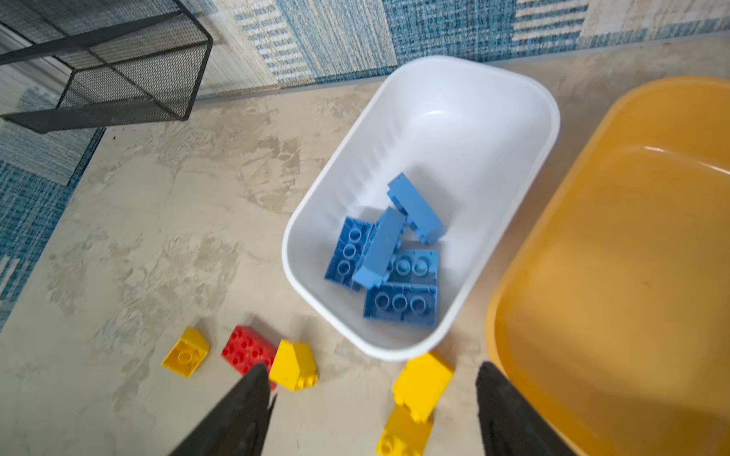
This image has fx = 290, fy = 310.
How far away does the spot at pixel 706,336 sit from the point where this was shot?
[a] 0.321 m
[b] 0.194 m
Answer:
b
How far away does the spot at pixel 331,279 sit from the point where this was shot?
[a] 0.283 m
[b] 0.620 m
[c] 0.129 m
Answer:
a
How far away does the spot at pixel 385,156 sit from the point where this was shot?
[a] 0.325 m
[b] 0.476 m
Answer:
a
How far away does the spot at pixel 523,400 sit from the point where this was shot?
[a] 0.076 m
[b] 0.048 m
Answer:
a
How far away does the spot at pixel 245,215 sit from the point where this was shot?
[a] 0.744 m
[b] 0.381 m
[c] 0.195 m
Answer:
b
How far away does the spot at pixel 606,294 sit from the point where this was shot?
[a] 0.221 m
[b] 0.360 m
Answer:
a
